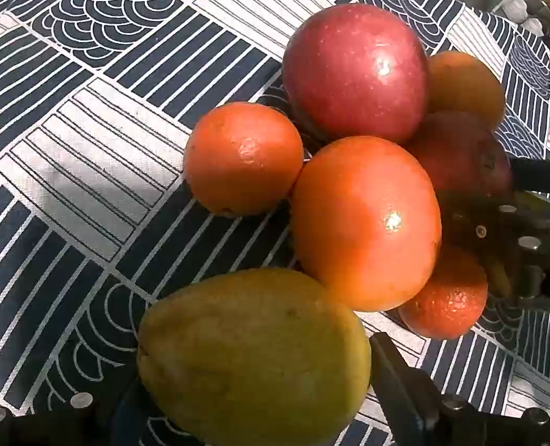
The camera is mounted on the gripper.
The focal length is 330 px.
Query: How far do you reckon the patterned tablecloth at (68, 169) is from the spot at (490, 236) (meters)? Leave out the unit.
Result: 0.171
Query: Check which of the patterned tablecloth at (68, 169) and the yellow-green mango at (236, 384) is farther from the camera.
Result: patterned tablecloth
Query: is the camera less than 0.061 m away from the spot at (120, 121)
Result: no
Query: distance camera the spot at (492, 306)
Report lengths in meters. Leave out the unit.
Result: 0.166
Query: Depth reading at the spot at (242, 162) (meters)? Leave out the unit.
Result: 0.109
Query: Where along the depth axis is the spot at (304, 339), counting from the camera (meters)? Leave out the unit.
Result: 0.073
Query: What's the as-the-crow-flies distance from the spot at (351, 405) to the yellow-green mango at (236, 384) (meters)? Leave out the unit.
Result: 0.035
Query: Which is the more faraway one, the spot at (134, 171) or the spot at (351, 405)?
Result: spot at (134, 171)
